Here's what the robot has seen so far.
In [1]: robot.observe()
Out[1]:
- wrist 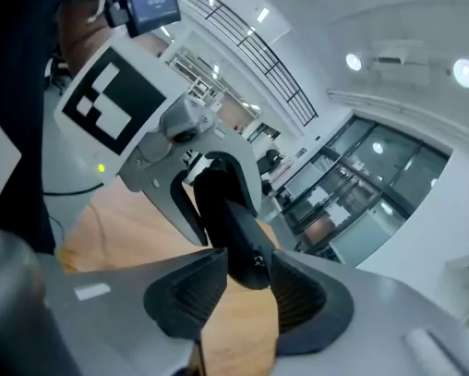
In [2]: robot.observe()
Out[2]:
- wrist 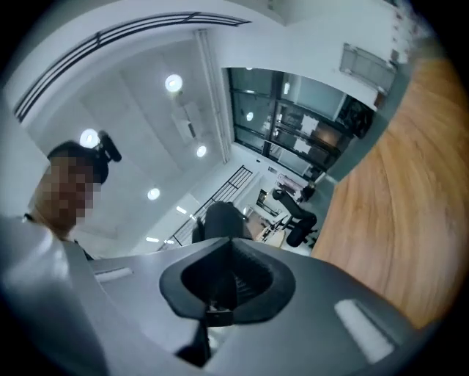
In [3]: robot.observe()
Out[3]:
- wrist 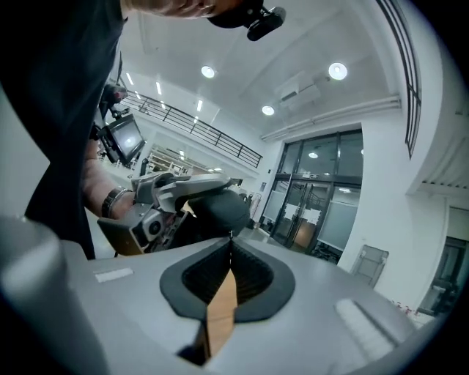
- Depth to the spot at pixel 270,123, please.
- 16 feet
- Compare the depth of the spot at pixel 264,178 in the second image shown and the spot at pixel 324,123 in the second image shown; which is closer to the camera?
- The spot at pixel 324,123 in the second image shown
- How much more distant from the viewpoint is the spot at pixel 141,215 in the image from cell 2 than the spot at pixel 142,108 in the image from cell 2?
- 6 feet
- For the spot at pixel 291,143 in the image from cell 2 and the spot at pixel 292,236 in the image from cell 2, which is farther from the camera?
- The spot at pixel 291,143 in the image from cell 2
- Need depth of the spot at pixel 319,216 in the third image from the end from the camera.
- 10 feet
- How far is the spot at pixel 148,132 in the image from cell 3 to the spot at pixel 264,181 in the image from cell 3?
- 18 feet
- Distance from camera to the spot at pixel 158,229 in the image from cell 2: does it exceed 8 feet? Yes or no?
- Yes
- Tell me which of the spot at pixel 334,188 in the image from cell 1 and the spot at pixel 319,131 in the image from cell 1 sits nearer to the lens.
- The spot at pixel 334,188 in the image from cell 1
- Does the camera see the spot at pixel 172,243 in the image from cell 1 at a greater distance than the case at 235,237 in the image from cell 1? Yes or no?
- Yes
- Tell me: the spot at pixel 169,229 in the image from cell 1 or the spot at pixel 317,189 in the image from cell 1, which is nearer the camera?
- The spot at pixel 169,229 in the image from cell 1
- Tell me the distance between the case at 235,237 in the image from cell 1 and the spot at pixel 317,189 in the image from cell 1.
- 14 feet
